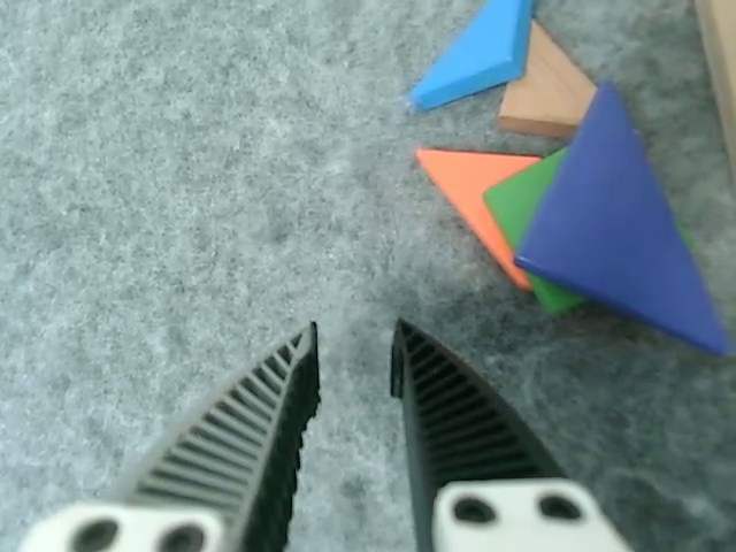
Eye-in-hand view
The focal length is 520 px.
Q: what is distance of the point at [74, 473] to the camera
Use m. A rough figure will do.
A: Its depth is about 0.18 meters.
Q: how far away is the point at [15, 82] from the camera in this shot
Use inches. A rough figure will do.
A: Roughly 8 inches from the viewpoint.
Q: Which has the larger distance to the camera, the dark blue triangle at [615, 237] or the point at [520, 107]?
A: The point at [520, 107] is further.
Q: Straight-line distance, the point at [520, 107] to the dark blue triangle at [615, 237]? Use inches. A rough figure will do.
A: Around 2 inches.
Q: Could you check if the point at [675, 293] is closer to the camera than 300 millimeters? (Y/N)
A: Y
